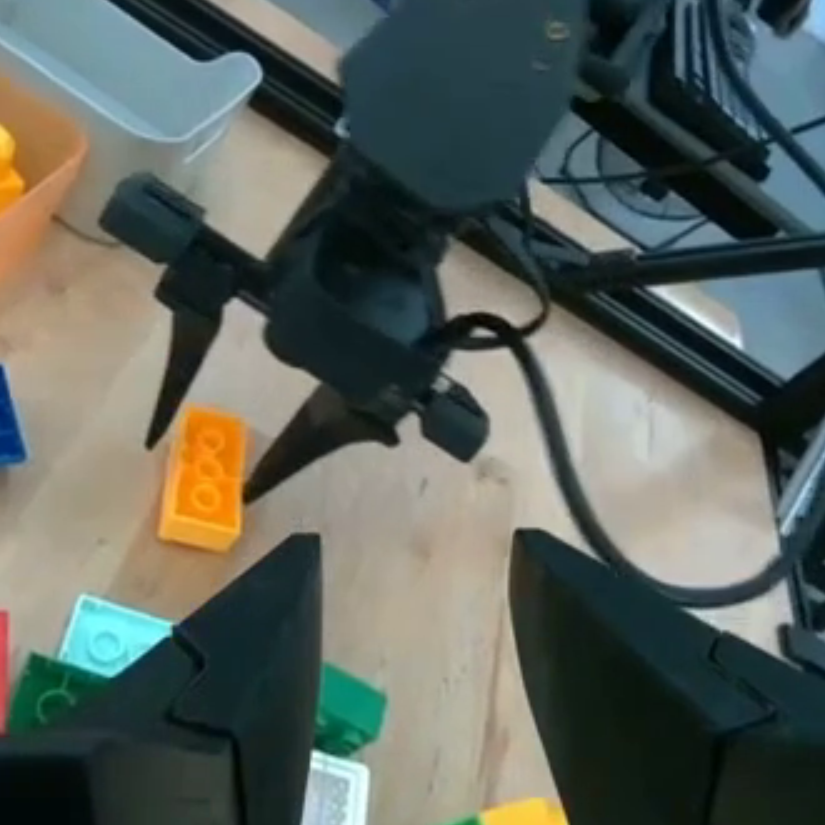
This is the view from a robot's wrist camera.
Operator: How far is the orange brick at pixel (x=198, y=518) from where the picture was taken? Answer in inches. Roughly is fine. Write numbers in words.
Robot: fourteen inches
